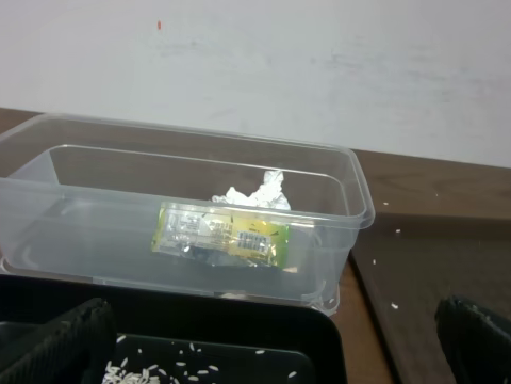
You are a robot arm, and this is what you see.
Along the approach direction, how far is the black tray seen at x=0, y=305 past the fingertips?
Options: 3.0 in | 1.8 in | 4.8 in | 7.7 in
4.8 in
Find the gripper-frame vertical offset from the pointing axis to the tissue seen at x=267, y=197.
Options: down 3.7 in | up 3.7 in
down 3.7 in
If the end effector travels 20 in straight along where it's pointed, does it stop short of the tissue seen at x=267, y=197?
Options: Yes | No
No
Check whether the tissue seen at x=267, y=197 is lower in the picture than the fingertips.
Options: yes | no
no
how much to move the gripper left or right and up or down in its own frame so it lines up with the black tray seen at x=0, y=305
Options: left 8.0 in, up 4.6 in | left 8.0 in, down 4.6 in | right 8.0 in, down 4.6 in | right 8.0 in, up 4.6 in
left 8.0 in, down 4.6 in
